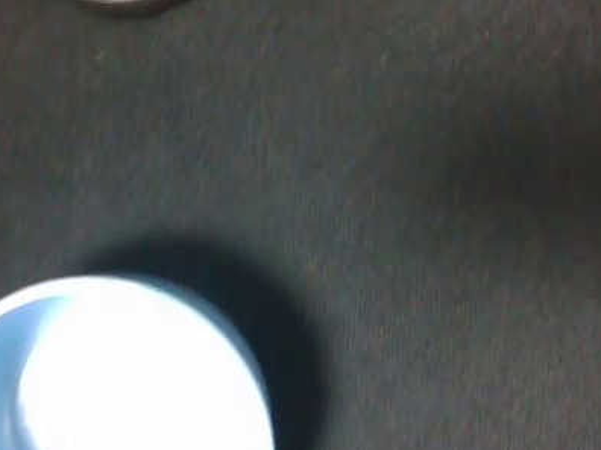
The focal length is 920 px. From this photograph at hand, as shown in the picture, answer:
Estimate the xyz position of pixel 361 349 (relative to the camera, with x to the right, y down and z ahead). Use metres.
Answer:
(0.023, 0.046, 0.339)

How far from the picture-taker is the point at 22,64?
0.334m

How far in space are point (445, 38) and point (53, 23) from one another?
0.139m

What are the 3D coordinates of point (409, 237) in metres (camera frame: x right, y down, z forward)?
(0.039, 0.004, 0.336)

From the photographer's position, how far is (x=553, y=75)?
331 millimetres

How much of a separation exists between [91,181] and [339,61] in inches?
3.92

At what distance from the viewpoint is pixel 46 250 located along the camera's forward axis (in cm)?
33.9

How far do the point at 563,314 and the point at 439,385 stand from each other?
0.170 ft

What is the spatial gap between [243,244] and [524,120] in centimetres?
11.0

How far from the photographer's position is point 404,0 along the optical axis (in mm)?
330

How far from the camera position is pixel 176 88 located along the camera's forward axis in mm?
334

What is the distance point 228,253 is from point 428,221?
0.074 m

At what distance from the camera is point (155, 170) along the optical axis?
33.6 centimetres

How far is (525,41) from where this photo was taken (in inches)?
12.99

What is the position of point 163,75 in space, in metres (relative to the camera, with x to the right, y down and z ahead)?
(-0.049, -0.054, 0.333)

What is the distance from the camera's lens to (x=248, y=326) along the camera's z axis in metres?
0.340

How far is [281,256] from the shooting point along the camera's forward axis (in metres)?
0.338
